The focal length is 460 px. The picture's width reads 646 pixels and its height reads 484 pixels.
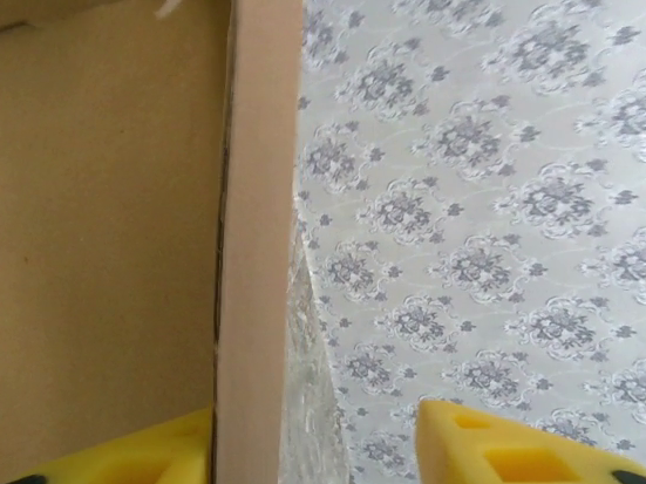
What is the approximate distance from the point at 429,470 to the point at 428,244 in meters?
0.355

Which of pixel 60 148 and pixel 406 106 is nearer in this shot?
pixel 60 148

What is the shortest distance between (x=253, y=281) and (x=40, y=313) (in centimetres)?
11.8

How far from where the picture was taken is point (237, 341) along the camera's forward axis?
66mm

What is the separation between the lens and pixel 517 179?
38.1 centimetres

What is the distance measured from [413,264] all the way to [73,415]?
0.344 m

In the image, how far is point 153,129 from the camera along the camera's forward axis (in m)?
0.136

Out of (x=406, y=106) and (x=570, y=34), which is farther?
(x=406, y=106)

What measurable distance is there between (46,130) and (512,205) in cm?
34.7

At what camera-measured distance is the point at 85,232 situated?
144 mm

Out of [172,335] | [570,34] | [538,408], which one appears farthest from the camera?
[538,408]

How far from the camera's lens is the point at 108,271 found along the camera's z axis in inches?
5.56

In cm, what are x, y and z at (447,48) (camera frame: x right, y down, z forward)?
(10.0, -15.6, 37.1)

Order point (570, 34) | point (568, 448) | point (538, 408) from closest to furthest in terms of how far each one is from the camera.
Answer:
point (568, 448) → point (570, 34) → point (538, 408)

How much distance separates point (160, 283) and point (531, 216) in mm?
337

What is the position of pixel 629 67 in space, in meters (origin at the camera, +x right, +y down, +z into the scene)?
(0.219, -0.125, 0.326)

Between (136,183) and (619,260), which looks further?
(619,260)

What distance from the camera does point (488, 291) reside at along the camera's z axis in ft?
1.380

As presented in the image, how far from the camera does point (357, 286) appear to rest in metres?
0.477

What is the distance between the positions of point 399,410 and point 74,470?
0.482 meters

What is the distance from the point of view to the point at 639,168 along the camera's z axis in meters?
0.342

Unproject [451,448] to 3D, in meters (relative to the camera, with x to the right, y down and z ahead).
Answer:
(0.021, 0.033, 0.073)

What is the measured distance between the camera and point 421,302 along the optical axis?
45.3 centimetres
